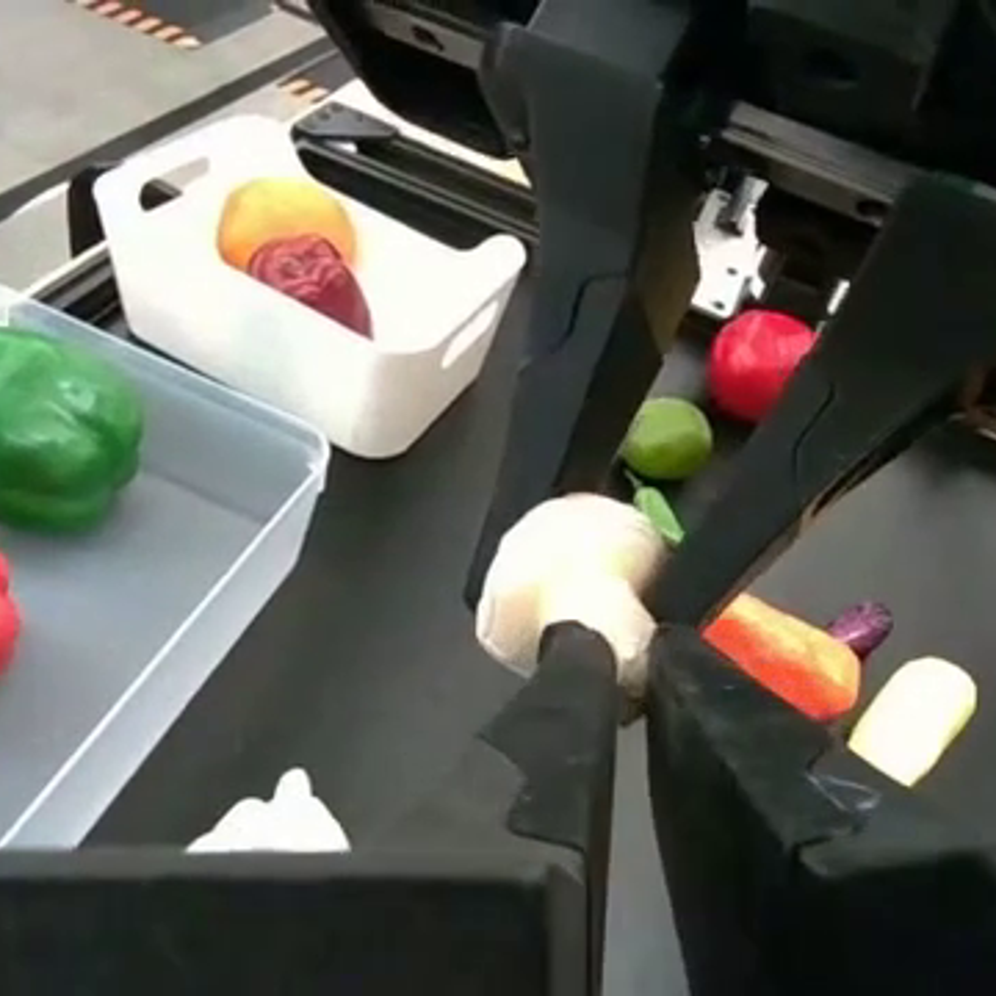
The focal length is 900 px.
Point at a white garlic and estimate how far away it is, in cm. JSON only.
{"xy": [568, 579], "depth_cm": 11.9}
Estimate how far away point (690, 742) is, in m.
0.077
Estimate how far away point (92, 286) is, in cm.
48.8
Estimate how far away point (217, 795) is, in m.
0.339
